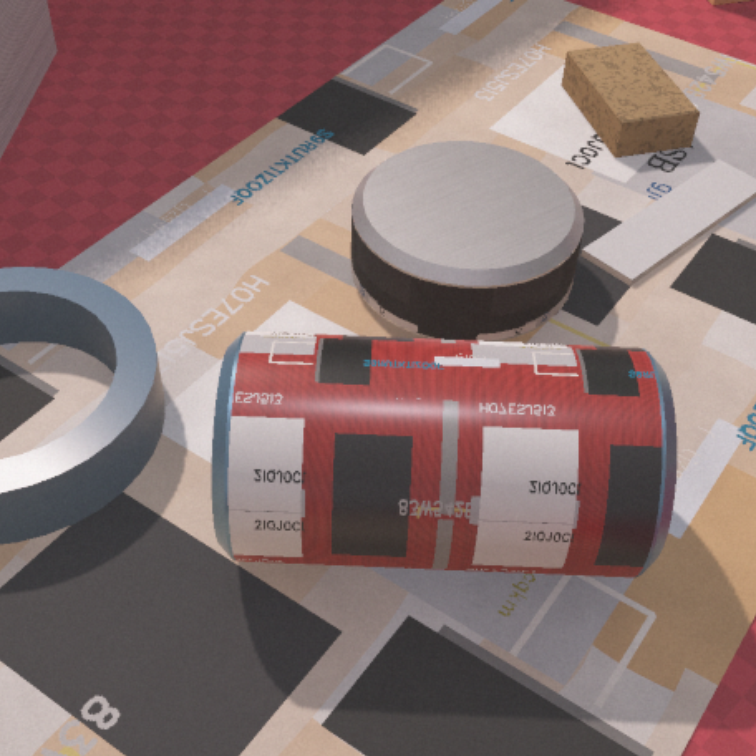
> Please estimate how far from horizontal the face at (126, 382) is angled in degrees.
0
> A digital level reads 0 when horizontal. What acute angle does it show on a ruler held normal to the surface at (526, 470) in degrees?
43
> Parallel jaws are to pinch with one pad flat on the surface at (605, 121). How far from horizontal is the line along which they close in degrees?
0
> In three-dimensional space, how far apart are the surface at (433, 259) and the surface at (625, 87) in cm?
17
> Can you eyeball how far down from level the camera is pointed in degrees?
46
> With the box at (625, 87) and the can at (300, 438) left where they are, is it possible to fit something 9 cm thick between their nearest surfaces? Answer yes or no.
Yes.
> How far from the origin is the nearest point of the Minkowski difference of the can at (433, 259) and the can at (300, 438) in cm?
4
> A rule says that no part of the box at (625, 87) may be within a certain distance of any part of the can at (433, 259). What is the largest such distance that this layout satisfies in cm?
7
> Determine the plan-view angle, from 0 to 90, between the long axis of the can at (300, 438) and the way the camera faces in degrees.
90
